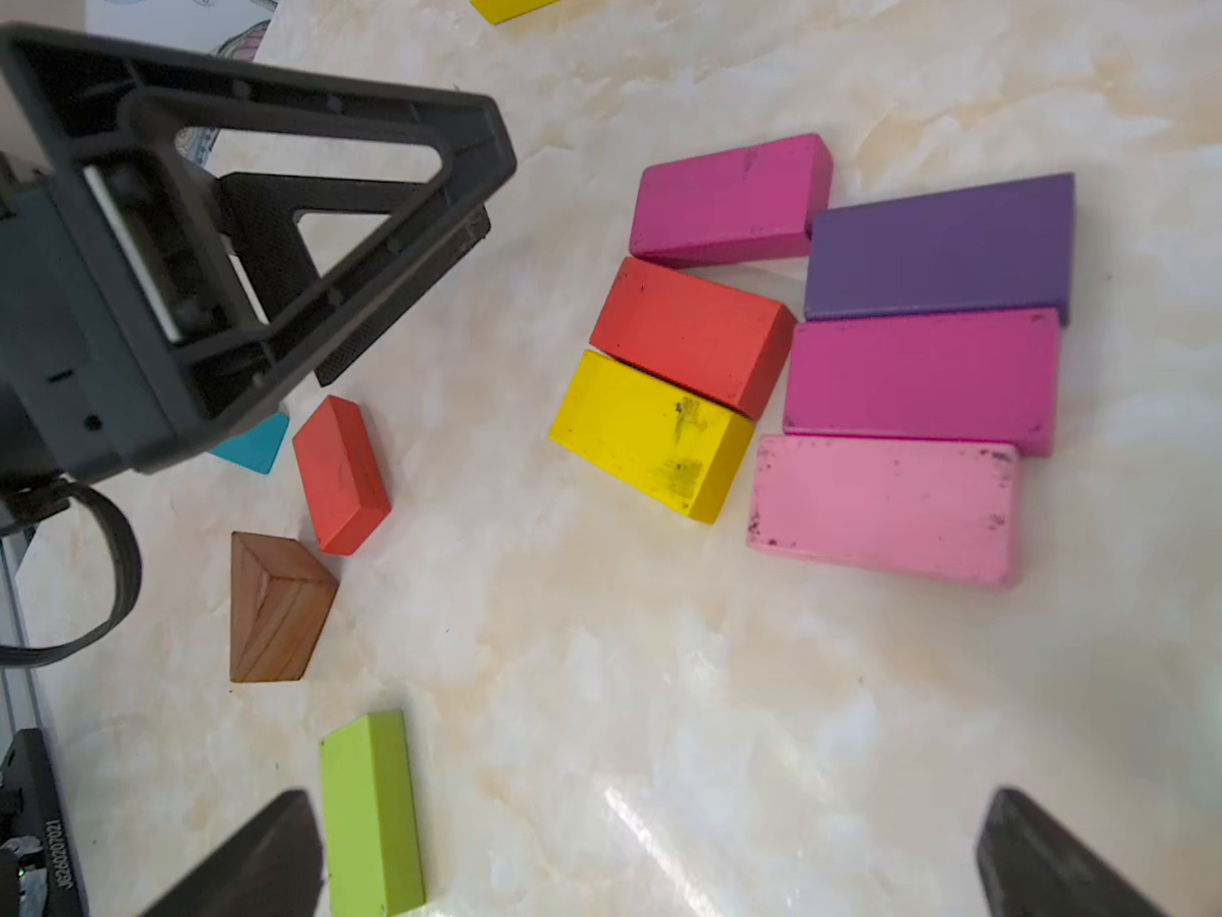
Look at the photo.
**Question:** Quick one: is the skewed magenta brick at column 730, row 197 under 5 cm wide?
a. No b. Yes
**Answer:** b

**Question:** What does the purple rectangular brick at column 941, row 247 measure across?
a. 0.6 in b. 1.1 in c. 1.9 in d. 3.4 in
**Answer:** b

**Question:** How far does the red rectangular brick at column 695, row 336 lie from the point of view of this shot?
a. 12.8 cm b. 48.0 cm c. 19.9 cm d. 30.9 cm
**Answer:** c

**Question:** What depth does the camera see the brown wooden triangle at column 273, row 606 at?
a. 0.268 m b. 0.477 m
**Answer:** a

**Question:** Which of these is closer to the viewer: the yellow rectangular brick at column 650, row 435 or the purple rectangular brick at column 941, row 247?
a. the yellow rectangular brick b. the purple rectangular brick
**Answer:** b

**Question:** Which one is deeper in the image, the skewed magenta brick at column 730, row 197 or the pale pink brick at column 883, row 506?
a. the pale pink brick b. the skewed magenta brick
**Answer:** b

